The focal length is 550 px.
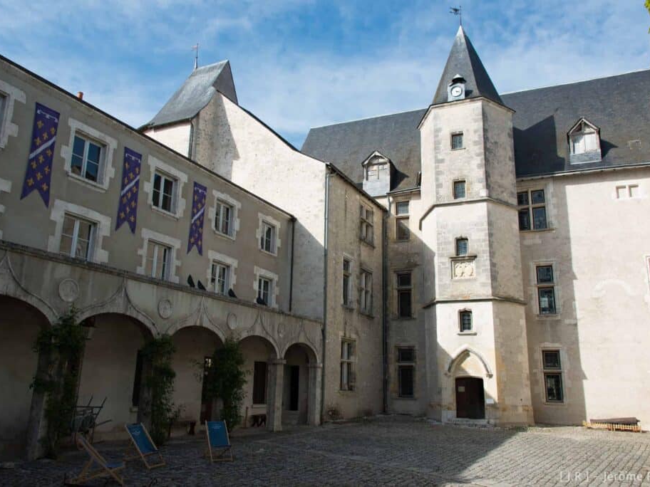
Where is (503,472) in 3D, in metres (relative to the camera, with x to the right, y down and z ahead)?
(2.98, 3.82, 9.16)

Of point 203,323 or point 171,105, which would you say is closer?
point 203,323

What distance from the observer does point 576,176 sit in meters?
19.9

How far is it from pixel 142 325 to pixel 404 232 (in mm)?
14017

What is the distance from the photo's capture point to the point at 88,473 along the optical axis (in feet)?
25.1

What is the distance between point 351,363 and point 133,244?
9.15m

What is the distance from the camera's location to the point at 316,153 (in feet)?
87.3

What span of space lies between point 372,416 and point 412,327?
376 centimetres

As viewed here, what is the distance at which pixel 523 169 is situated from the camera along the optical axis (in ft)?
69.2

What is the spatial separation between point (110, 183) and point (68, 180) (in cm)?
106

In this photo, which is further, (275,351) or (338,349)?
(338,349)

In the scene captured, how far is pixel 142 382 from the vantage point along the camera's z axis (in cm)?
1056

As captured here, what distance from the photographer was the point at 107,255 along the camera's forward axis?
38.6ft

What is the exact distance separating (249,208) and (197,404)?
5632mm

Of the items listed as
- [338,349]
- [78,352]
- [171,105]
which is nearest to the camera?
[78,352]

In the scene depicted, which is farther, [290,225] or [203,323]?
[290,225]

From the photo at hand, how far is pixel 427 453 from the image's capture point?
1102cm

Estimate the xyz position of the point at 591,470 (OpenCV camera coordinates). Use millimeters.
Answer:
(4590, 3915, 9414)

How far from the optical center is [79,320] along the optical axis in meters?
9.02

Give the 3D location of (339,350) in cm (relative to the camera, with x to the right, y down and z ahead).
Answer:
(48, 348, 1789)

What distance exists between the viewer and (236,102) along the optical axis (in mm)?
21071

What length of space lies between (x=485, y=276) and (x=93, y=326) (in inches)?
484

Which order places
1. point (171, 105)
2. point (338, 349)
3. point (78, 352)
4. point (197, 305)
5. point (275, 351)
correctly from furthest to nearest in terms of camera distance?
point (171, 105)
point (338, 349)
point (275, 351)
point (197, 305)
point (78, 352)
